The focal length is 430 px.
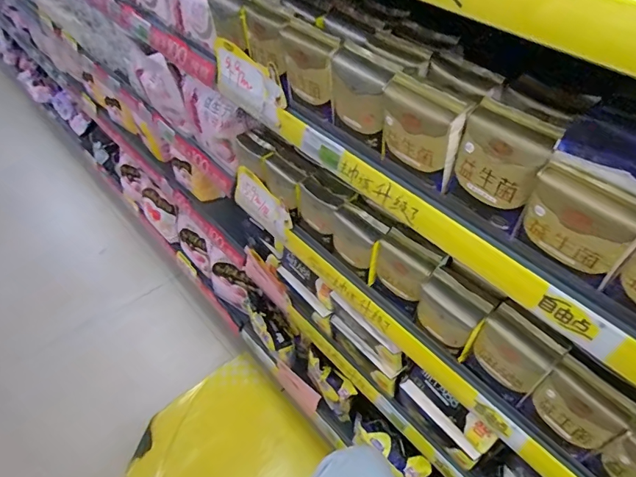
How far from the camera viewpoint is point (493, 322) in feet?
1.791

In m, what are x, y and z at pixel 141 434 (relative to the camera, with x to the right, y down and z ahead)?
(-0.472, 0.525, 1.140)

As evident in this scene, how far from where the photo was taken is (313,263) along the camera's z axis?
79.2cm

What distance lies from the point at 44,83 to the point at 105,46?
35.32 inches

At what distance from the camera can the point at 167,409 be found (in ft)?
3.957

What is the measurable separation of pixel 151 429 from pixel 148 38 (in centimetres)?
96.9

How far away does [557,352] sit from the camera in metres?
0.515

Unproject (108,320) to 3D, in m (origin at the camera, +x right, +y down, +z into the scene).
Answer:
(-0.674, 0.263, 1.376)

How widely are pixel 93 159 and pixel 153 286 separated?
0.569 m

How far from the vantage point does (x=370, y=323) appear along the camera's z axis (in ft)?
2.359

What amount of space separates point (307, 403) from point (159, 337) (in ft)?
1.873

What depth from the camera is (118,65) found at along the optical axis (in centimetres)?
115.0

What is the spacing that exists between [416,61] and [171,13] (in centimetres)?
49.6

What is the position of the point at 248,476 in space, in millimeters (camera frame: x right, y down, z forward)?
(-187, 646, 1154)

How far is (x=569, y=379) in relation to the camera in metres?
0.502

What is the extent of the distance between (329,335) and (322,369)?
140 mm

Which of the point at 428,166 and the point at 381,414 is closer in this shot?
the point at 428,166

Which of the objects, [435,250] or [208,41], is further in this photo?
[208,41]

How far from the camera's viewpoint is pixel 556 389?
0.511m

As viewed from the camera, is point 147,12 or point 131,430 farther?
point 131,430

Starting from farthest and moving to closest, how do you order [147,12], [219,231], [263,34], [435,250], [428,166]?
1. [219,231]
2. [147,12]
3. [435,250]
4. [263,34]
5. [428,166]

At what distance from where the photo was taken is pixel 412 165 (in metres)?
0.484

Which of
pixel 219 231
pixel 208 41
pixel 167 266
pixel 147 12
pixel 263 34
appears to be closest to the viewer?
pixel 263 34
